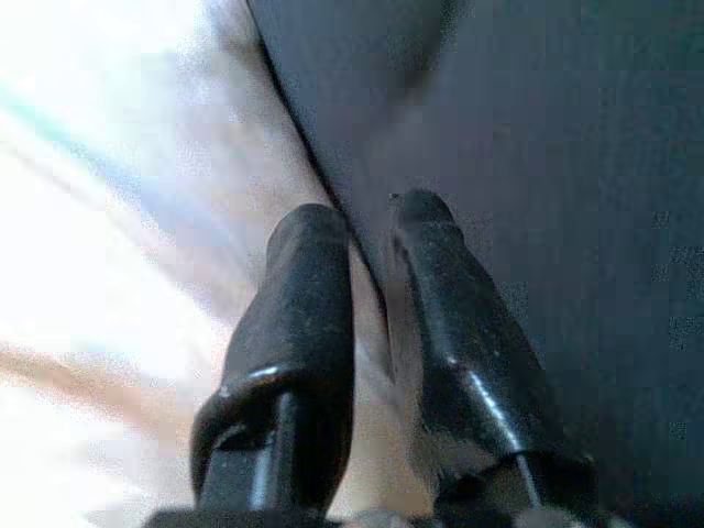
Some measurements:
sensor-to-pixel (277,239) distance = 8.0 centimeters
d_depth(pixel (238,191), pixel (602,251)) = 10.4 centimeters
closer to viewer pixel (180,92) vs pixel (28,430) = pixel (28,430)
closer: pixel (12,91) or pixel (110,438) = pixel (110,438)
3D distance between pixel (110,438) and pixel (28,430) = 2.7 centimeters
